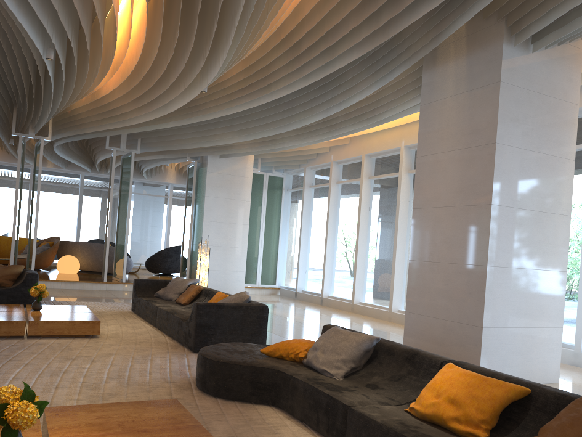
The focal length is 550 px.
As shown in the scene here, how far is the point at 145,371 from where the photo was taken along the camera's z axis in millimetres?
5187

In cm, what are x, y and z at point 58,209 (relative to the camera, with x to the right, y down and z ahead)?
(-819, -29, 1969)

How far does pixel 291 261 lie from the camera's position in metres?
15.3

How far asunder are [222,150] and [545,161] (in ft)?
29.5

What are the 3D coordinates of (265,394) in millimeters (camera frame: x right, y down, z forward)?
(-206, 1395, 4265)

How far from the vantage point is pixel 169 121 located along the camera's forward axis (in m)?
10.9

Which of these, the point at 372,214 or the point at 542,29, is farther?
the point at 372,214

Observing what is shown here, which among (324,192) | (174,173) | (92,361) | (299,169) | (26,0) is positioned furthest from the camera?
(174,173)

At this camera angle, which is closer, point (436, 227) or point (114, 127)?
point (436, 227)

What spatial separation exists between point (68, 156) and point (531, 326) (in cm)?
1458

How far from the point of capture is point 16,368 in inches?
197

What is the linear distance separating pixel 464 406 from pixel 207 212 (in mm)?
11645

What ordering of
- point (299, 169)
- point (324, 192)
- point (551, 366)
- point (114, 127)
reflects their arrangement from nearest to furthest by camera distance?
point (551, 366), point (114, 127), point (324, 192), point (299, 169)

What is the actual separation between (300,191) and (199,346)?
9381mm

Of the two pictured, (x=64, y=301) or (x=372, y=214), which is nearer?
(x=64, y=301)

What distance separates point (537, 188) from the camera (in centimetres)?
577

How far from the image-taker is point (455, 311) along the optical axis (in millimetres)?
5754

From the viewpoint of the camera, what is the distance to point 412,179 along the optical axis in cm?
1084

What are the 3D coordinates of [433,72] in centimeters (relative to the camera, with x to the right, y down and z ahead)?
(169, -172, 649)

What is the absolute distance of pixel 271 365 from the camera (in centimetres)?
434

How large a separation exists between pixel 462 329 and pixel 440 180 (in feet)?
5.58

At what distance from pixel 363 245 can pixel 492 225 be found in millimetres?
6604

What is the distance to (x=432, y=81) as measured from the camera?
256 inches
